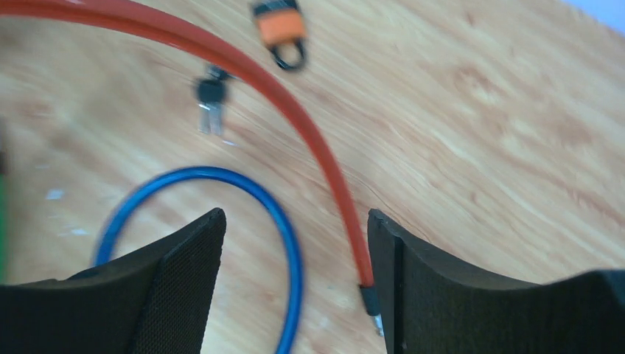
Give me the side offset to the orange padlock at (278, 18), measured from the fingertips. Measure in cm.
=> left: 2.5
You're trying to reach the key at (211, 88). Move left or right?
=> left
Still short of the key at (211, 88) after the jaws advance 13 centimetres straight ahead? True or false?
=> true
